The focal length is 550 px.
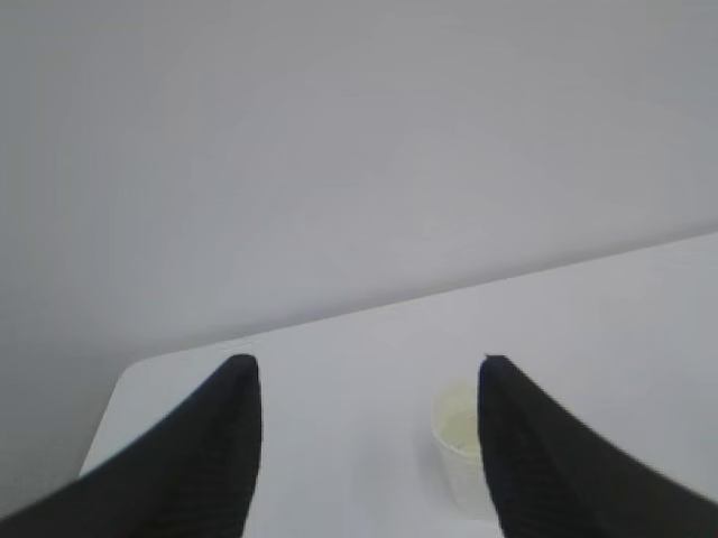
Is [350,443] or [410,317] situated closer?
[350,443]

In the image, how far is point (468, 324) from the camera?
1.978 ft

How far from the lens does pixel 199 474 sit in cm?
8.4

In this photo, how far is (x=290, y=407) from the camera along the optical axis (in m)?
0.549

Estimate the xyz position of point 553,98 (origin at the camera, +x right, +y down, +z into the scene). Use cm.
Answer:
(19.6, -15.4, 55.9)

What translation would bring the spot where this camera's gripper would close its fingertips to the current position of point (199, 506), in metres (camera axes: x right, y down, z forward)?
(-0.026, 0.007, -0.037)

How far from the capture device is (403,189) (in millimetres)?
603

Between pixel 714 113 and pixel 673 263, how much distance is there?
165 mm

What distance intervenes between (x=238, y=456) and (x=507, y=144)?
53.4 cm

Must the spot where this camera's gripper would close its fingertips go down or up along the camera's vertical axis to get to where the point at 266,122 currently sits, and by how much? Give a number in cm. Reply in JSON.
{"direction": "up", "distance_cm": 15.8}

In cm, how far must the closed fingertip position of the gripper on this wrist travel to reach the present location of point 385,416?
41.4

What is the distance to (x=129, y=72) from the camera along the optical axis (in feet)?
1.673

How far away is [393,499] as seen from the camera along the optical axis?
44.2 cm

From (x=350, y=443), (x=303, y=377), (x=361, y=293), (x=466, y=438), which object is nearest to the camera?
(x=466, y=438)

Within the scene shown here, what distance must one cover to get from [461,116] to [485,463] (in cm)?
48.7

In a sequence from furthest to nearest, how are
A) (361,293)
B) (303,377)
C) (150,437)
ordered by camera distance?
(361,293) → (303,377) → (150,437)

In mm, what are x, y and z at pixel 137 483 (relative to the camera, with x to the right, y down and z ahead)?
(-29, 31, 73)

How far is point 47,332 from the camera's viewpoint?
659mm

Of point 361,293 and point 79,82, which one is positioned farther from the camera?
point 361,293

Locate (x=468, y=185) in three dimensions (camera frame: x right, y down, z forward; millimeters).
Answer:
(121, -72, 609)

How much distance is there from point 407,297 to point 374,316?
6.8cm

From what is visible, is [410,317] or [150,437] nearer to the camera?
[150,437]

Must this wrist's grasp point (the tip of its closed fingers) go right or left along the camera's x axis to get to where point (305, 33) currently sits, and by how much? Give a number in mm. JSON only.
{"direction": "left", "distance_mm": 51}

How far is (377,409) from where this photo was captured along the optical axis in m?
0.524

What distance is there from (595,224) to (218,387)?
0.641 metres

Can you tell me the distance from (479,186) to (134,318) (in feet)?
1.418

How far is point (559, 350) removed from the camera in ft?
1.786
